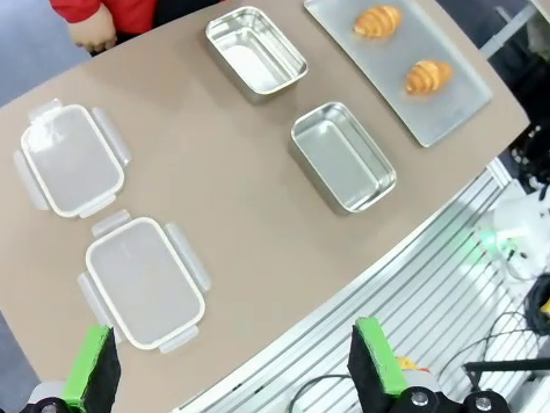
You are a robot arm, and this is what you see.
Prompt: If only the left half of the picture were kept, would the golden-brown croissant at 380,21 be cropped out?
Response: yes

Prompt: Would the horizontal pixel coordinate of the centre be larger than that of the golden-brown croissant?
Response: no

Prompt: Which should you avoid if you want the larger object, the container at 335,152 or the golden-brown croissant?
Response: the golden-brown croissant

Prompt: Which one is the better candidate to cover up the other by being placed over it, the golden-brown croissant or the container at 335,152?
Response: the container

